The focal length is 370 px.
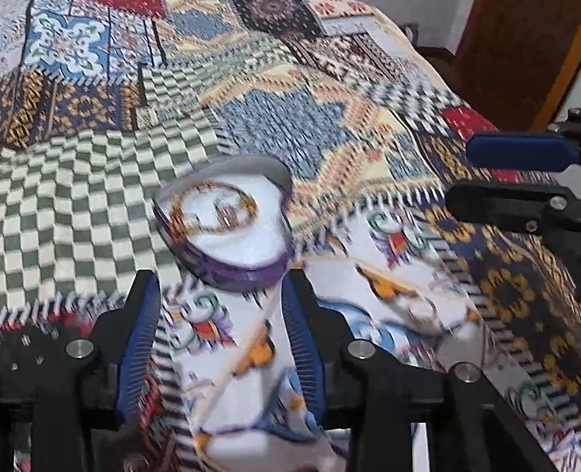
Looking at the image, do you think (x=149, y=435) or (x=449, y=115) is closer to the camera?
(x=149, y=435)

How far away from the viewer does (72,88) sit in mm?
360

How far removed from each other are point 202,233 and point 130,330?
0.153 m

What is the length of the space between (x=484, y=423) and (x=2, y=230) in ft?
0.974

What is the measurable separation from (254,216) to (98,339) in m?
0.170

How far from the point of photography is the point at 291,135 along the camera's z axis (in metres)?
0.319

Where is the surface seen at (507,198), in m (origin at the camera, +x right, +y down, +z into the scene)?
(0.081, -0.011, 0.117)

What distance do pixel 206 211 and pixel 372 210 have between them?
11.6cm

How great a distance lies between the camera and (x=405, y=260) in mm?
233

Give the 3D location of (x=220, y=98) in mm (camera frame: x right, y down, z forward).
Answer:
(-70, -142, 352)

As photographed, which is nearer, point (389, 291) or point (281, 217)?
point (389, 291)

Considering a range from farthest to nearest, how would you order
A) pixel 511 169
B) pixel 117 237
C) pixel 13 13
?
1. pixel 13 13
2. pixel 117 237
3. pixel 511 169

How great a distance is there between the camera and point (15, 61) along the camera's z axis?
1.102ft

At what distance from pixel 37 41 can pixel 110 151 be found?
23.1 centimetres

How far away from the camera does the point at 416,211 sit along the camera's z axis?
26.3cm

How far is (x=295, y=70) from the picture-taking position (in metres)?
0.384

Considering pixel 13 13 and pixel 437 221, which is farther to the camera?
pixel 13 13

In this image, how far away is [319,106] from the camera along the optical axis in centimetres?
35.1

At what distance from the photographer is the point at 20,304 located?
7.80 inches

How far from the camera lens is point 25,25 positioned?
0.348 meters

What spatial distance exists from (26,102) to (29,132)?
3.8 centimetres

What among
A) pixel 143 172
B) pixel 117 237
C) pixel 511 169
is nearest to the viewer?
pixel 511 169

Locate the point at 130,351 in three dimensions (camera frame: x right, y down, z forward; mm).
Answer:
(-37, 29, 78)
